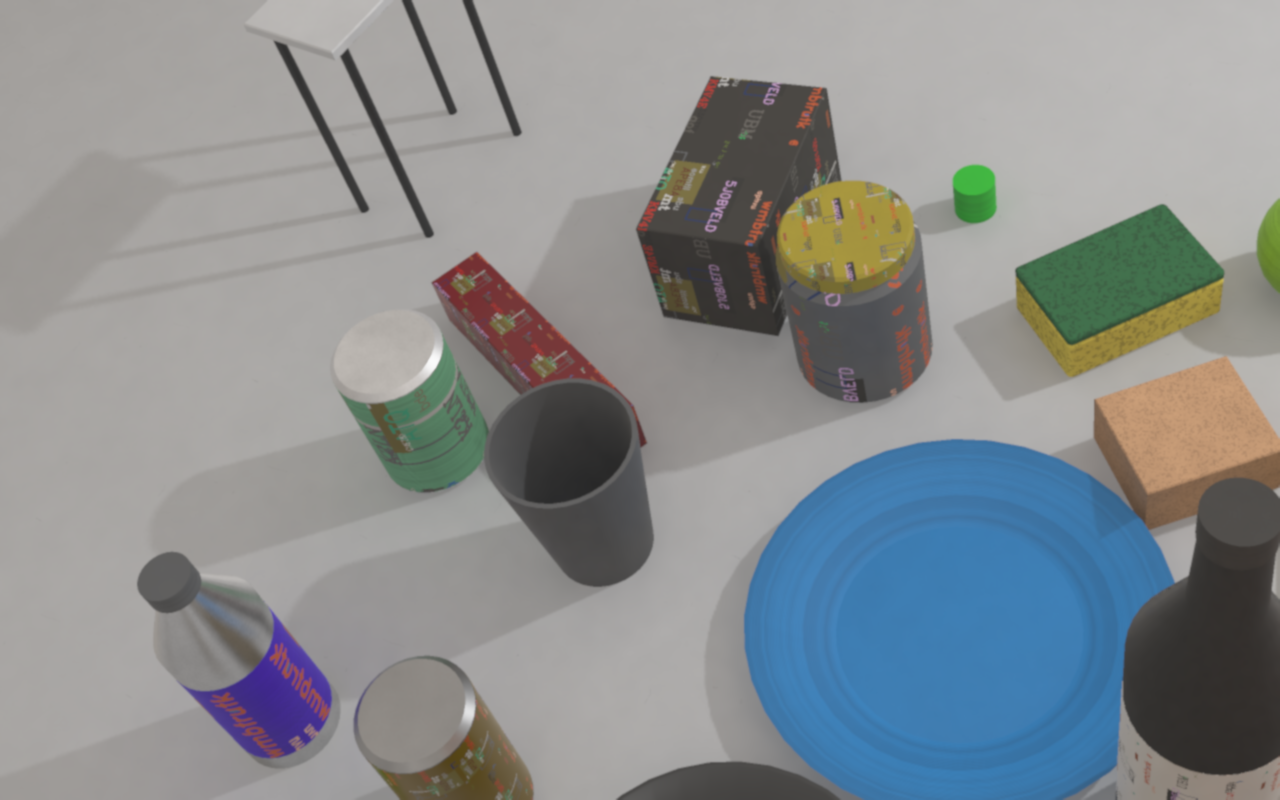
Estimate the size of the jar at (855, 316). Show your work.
Actual size ≈ 14.3 cm
Edge pixels: (841, 181), (865, 402)
Apparent size = √((865 − 841)² + (402 − 181)²) = 222 px
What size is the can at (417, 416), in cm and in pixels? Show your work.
Actual size ≈ 12.5 cm
Edge pixels: (368, 318), (452, 486)
Apparent size = √((452 − 368)² + (486 − 318)²) = 188 px
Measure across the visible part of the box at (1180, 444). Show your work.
Actual size ≈ 9.0 cm
Edge pixels: (1110, 468), (1265, 417)
Apparent size = √((1265 − 1110)² + (468 − 417)²) = 163 px
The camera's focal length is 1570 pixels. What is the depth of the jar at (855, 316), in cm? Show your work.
Distance = focal length × actual size / apparent size = 1570 × 14.3 / 222 = 101.1 cm
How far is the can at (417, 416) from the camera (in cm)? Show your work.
Distance = focal length × actual size / apparent size = 1570 × 12.5 / 188 = 104.4 cm
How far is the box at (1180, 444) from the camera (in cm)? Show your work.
Distance = focal length × actual size / apparent size = 1570 × 9.0 / 163 = 86.7 cm
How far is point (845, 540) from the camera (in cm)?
94.6
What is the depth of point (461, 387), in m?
1.01
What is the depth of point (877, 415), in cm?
100.8
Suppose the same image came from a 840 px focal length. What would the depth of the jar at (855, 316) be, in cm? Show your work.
Distance = focal length × actual size / apparent size = 840 × 14.3 / 222 = 54.1 cm
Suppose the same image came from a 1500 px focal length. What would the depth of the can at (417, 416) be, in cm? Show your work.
Distance = focal length × actual size / apparent size = 1500 × 12.5 / 188 = 99.7 cm
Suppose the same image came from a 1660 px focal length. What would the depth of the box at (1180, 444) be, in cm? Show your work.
Distance = focal length × actual size / apparent size = 1660 × 9.0 / 163 = 91.7 cm
